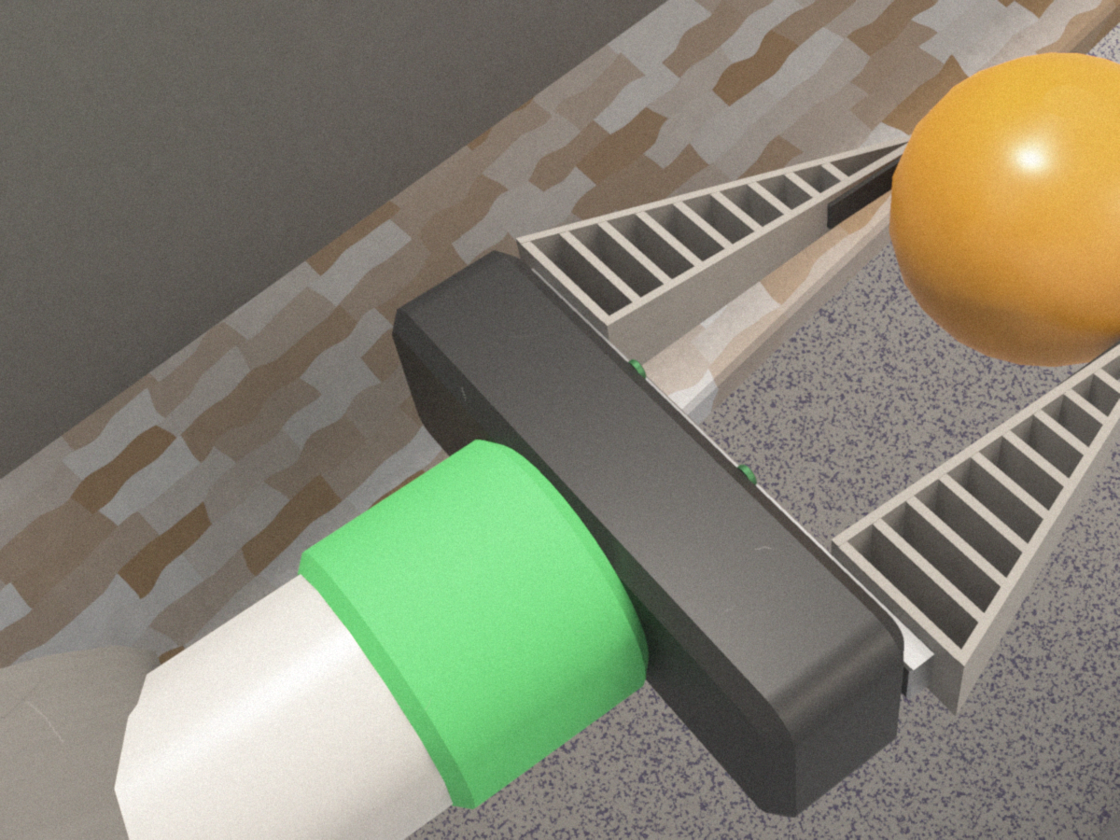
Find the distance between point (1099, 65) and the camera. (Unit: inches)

12.7 in.

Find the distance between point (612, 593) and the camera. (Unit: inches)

11.0 in.

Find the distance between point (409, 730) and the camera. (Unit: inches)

10.6 in.

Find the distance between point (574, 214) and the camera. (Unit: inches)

18.0 in.

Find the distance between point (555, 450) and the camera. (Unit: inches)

11.6 in.

